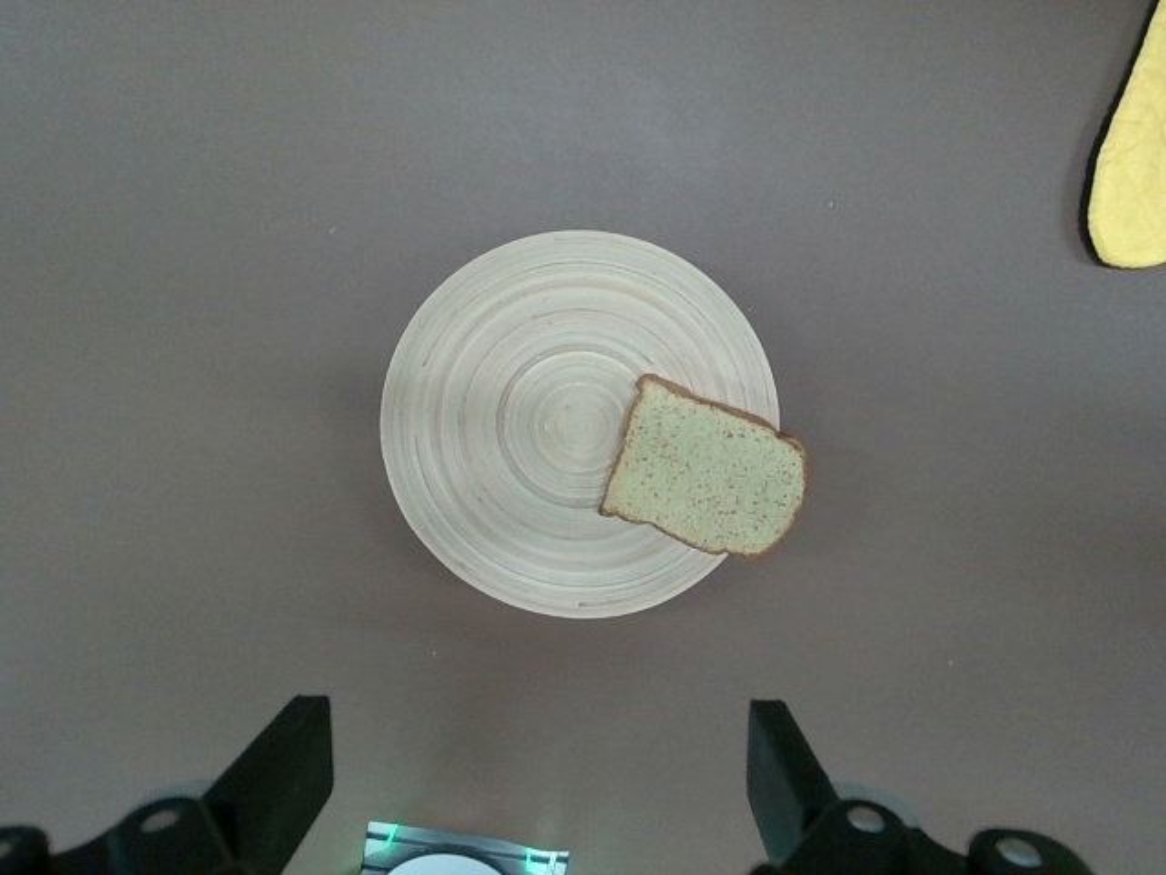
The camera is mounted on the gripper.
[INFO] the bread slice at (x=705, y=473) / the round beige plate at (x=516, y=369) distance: 16.5 centimeters.
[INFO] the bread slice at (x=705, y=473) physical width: 13.8 centimeters.
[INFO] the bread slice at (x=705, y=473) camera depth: 53.1 centimeters.
